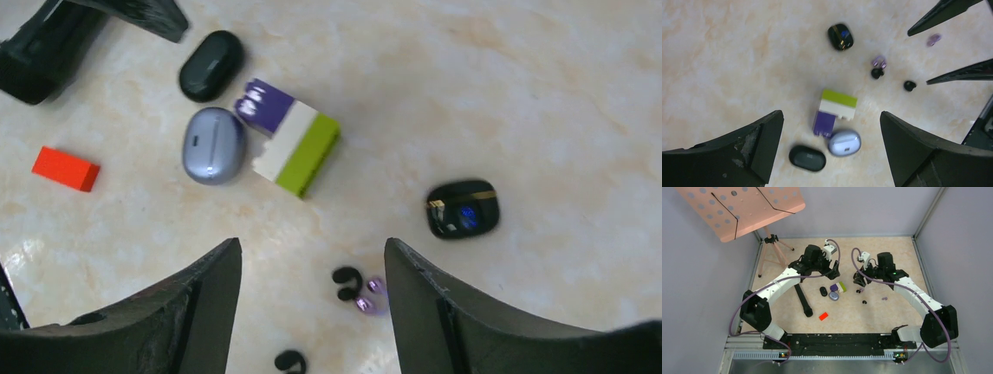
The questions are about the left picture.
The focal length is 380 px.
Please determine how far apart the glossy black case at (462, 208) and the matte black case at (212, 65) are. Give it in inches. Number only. 9.1
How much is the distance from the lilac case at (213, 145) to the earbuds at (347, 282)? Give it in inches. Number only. 6.0
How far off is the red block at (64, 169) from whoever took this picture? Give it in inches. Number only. 12.4
